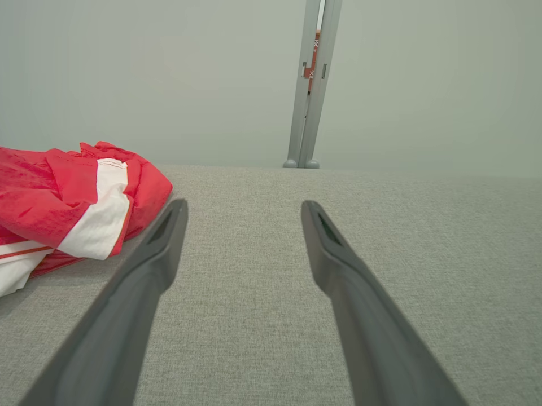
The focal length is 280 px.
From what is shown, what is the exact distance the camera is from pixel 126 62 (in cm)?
60.3

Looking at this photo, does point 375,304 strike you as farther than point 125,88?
No

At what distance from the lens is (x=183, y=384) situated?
0.19 m

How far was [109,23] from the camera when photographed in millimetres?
556

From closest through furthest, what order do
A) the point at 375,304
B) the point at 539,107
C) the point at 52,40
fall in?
the point at 375,304 → the point at 52,40 → the point at 539,107

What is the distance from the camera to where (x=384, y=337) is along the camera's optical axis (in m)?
0.06

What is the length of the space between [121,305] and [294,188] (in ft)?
1.18

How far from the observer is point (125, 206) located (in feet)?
0.85

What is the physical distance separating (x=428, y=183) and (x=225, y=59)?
501mm

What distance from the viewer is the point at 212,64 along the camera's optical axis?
636 mm

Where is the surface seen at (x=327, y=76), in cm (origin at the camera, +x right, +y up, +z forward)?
(13.9, 31.3, 68.9)

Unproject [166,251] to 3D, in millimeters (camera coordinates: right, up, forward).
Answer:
(-31, -14, 78)

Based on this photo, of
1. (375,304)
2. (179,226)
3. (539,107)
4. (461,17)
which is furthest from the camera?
(539,107)

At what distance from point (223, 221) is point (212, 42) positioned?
0.49 m

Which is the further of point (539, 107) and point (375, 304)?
point (539, 107)

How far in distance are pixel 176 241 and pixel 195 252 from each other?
205 mm

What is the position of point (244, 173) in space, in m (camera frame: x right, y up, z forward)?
(-0.043, 0.049, 0.447)

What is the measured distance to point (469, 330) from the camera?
0.806ft

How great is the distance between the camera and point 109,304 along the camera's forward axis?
60mm

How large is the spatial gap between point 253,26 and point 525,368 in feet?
2.26

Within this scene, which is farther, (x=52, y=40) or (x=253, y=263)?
(x=52, y=40)

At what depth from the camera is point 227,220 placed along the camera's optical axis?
0.33 metres

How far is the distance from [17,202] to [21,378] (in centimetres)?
13.6
